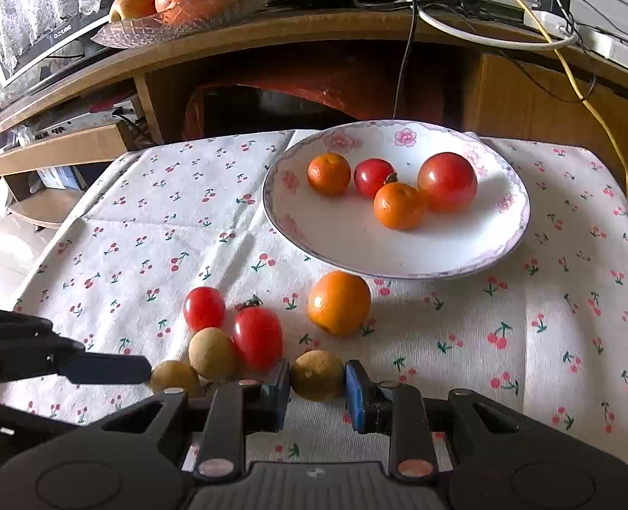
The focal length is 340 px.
The brown longan near (x=316, y=374) further away than the plate near (x=512, y=242)? Write 1 for yes and 0 for no. 0
What is the true 3D distance from point (x=138, y=309) to point (x=114, y=171), in inches? A rough figure will do. Somewhere around 9 in.
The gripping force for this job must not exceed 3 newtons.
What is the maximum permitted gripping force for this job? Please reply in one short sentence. The maximum permitted gripping force is 3 newtons.
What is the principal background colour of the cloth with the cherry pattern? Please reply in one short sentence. The background of the cloth is white.
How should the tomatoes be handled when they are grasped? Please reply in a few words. Gently, with light gripping force.
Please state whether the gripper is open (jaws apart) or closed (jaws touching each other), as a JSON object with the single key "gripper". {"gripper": "open"}
Is point (x=184, y=225) further away from the camera than point (x=288, y=352)? Write 1 for yes and 0 for no. 1
How far apart, point to point, are the plate near (x=512, y=242) and the brown longan near (x=316, y=374), in inches? A rough figure will do. ~5 in
